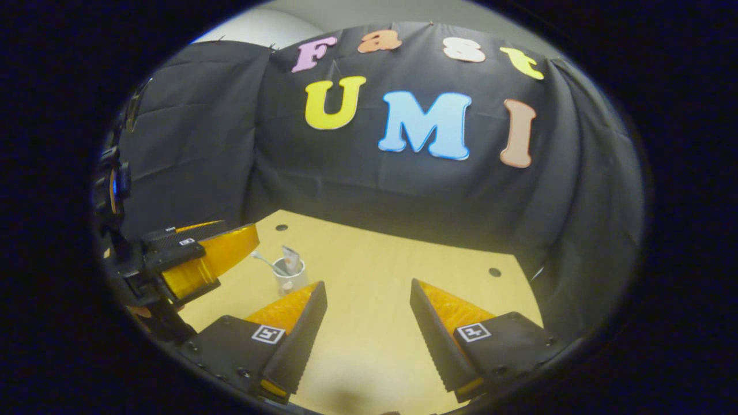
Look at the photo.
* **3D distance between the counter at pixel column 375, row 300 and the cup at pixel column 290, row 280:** 21.7cm
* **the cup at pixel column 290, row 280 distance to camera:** 34.8cm
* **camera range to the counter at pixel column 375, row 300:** 42.2cm
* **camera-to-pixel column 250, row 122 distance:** 82.3cm
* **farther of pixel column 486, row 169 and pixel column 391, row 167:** pixel column 391, row 167
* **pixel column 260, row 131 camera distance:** 89.2cm
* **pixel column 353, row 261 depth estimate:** 57.1cm
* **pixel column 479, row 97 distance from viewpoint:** 47.8cm
